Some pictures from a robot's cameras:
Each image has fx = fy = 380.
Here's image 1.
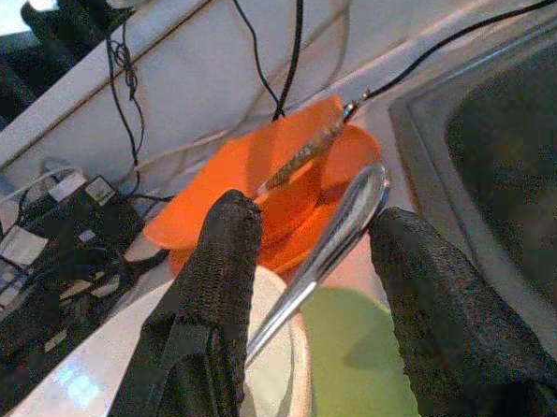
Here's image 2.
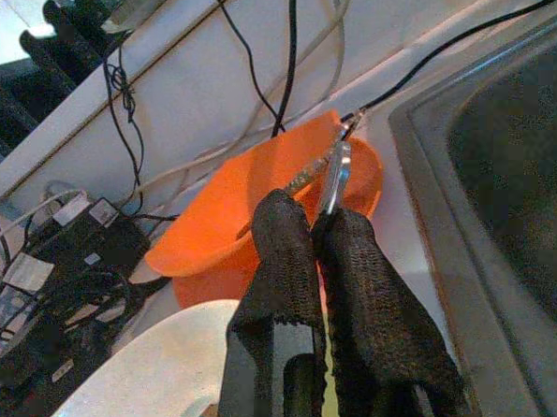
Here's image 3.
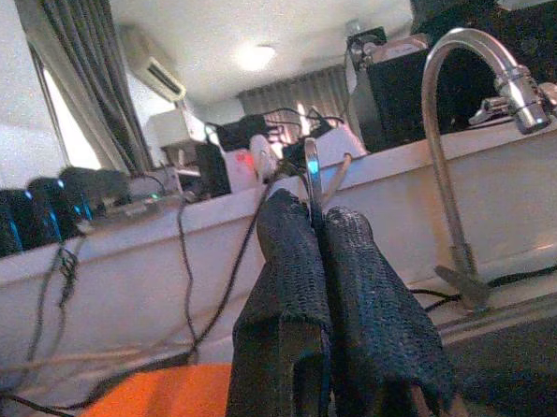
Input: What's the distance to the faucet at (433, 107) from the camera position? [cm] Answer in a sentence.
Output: It's roughly 45.1 cm from the lens.
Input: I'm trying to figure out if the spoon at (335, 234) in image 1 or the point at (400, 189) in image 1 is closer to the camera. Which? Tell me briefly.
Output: the spoon at (335, 234) in image 1
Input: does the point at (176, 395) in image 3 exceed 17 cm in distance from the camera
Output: yes
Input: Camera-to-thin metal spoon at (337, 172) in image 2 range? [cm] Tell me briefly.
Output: Estimated at 9.7 cm.
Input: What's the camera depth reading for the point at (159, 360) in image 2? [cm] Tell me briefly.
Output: 19.5 cm.
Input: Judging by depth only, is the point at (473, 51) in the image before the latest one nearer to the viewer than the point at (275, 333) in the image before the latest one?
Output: no
